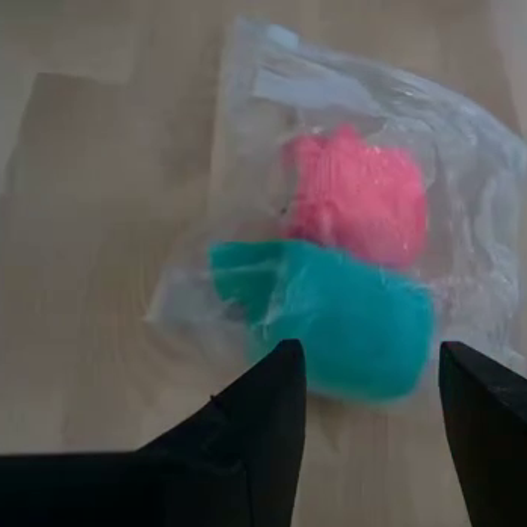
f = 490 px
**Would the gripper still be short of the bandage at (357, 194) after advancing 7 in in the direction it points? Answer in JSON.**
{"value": false}

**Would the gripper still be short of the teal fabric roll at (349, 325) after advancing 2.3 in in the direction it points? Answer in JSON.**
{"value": false}

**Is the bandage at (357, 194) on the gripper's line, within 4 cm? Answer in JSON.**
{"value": true}

